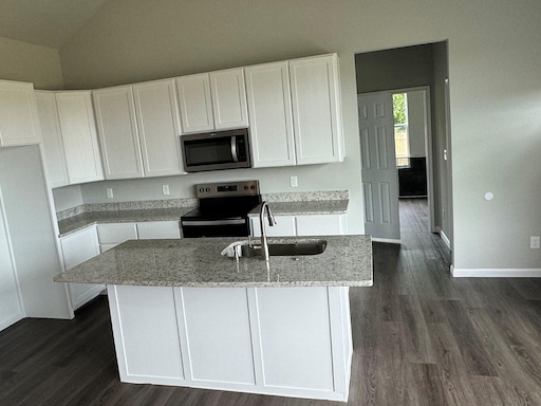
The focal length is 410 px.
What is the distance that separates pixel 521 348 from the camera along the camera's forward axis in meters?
2.85

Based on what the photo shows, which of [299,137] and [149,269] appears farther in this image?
[299,137]

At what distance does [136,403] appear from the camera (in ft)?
8.24

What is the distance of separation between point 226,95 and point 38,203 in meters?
2.01

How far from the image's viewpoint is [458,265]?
4.15m

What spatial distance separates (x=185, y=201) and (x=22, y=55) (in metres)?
2.27

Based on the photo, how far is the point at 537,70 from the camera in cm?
369

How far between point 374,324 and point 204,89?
2605 millimetres

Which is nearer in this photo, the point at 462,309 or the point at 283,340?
the point at 283,340

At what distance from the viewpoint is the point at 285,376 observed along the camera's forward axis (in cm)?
246

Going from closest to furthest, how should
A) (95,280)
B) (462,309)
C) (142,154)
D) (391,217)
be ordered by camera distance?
(95,280) → (462,309) → (142,154) → (391,217)

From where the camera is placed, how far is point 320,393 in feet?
7.96

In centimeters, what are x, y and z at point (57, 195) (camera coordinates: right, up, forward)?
(-236, 9, 441)

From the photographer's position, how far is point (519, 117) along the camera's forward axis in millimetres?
3781

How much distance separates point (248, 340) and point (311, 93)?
7.47 feet

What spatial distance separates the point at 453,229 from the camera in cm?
411

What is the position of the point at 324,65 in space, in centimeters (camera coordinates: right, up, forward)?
(48, 123, 367)

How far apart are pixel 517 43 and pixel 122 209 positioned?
431 cm

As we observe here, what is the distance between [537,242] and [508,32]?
6.29ft

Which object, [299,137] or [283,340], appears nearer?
[283,340]

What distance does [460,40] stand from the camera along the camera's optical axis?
3.78m

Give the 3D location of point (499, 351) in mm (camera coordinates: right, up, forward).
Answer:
(1510, -982, 2831)

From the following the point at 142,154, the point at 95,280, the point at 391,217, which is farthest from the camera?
the point at 391,217
